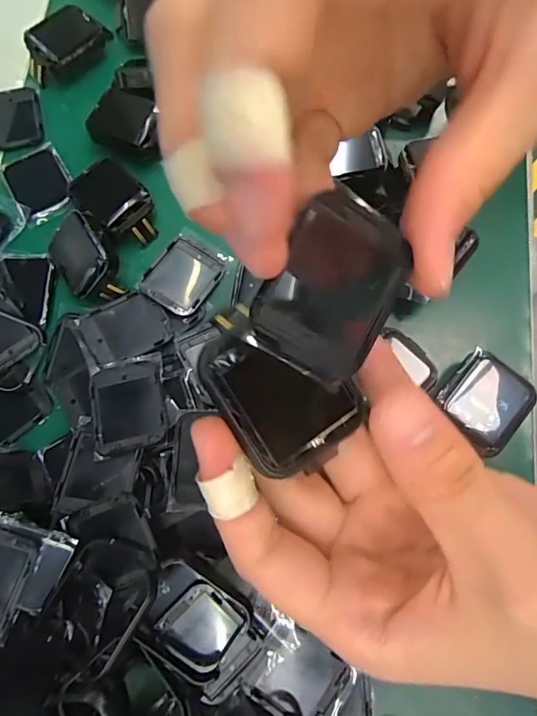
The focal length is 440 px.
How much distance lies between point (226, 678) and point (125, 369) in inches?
5.39

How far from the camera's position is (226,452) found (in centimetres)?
11.4

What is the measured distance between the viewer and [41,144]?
0.253m

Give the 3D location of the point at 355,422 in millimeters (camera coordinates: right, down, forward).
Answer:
(25, 19, 127)

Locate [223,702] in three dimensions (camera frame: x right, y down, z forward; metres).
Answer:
(-0.018, 0.138, 0.176)

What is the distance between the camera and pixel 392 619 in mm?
114

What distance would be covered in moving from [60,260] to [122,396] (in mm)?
83

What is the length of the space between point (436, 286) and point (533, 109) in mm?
43

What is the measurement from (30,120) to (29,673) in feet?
0.924

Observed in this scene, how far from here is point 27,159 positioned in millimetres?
250

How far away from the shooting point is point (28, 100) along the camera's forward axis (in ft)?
0.859

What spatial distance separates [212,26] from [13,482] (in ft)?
0.625

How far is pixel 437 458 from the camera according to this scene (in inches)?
3.99

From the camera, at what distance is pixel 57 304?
0.228 metres

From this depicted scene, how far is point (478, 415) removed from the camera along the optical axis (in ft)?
0.668

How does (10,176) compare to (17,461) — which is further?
(10,176)

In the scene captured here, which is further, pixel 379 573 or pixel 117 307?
pixel 117 307

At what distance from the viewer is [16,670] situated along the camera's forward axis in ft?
0.577

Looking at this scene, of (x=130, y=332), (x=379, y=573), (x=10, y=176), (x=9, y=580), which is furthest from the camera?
(x=10, y=176)

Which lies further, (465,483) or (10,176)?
(10,176)

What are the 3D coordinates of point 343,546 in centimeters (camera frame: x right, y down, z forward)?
(2.2, 5.6, 13.1)

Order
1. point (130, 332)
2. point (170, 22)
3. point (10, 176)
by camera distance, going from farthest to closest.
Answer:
point (10, 176), point (130, 332), point (170, 22)
